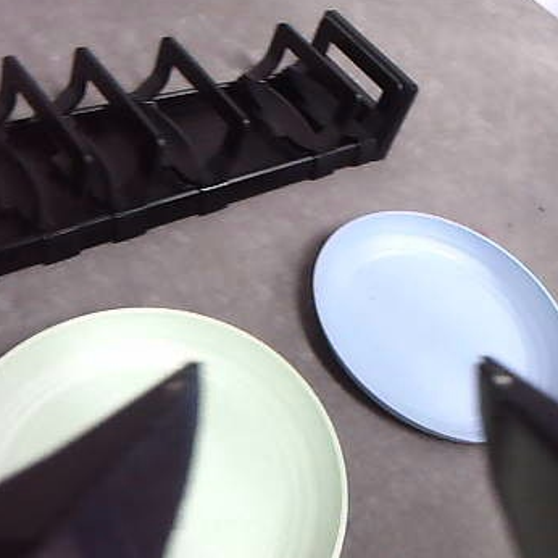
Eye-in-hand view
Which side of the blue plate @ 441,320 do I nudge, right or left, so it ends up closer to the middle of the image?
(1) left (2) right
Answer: (2) right
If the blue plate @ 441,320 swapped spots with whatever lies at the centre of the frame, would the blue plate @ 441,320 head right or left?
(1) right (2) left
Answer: (2) left
